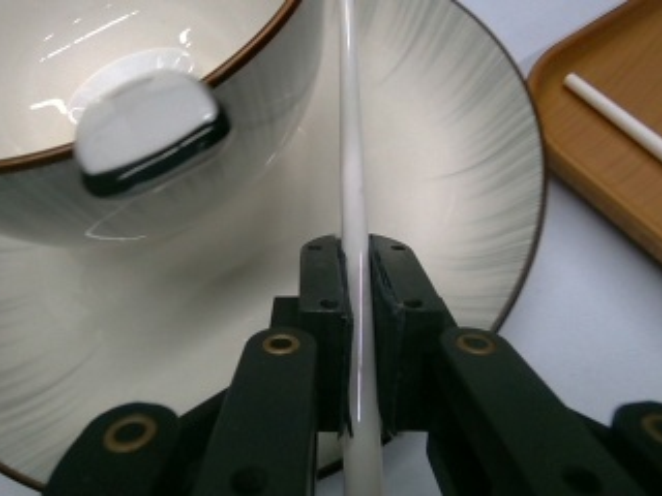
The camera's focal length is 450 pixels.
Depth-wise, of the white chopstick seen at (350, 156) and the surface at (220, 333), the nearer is the white chopstick seen at (350, 156).
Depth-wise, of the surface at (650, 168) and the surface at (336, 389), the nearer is the surface at (336, 389).
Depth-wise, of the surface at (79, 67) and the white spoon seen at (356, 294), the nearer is the white spoon seen at (356, 294).
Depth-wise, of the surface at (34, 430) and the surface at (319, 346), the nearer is the surface at (319, 346).
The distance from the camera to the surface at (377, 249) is 8.9 cm.
